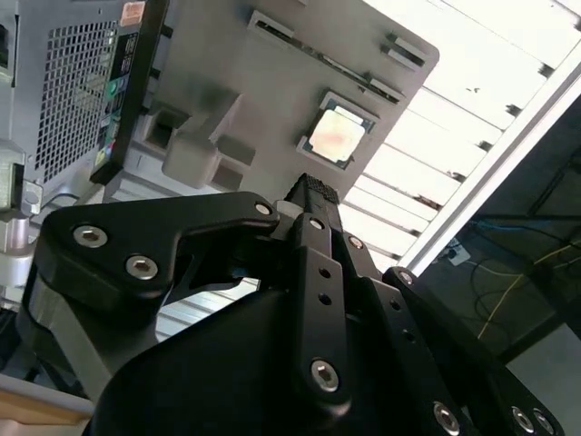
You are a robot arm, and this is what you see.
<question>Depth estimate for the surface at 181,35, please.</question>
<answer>12.3 in</answer>
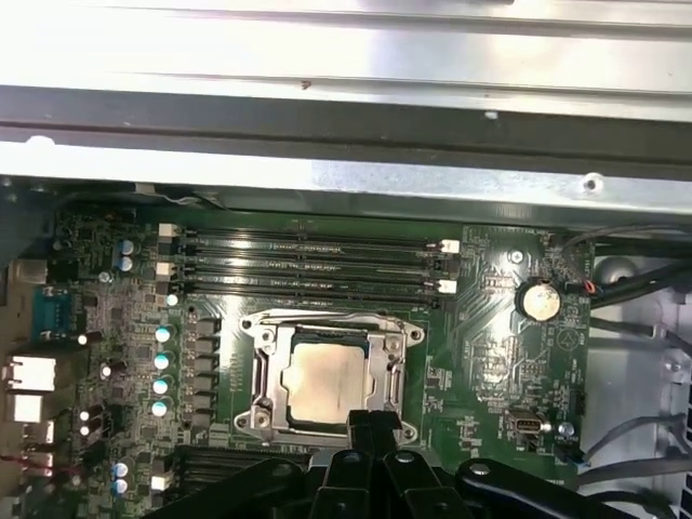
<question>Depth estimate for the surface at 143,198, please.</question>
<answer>8.7 in</answer>
